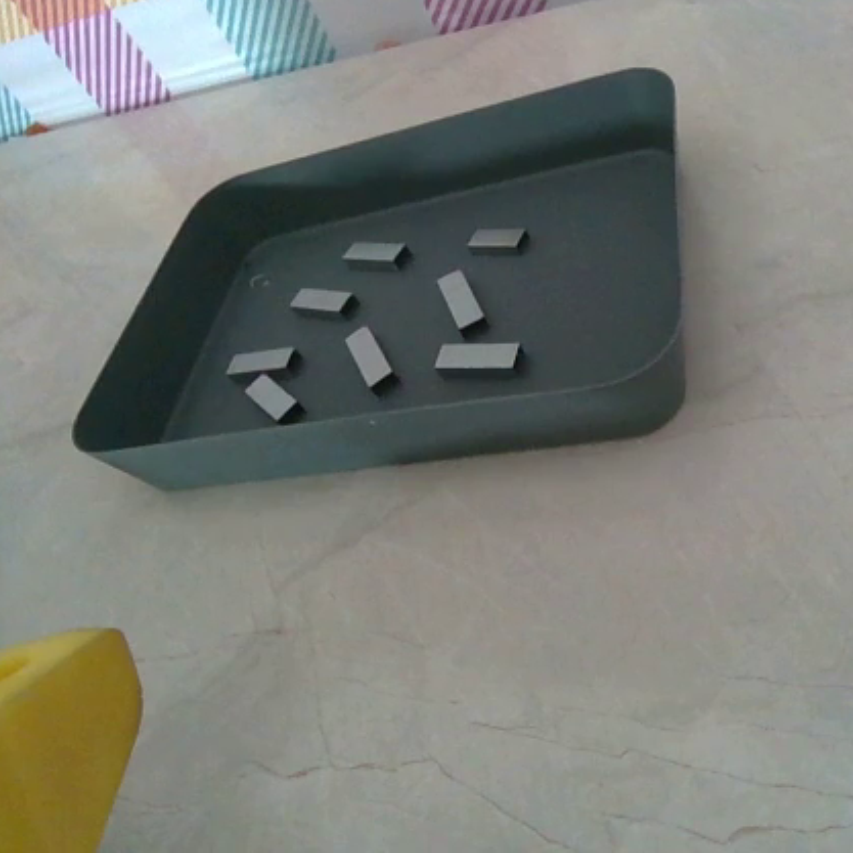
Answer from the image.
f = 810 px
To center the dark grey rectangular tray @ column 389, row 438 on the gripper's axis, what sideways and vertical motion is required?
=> 5.2 centimetres left; 8.6 centimetres down
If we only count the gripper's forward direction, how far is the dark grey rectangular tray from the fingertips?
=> 19.2 centimetres
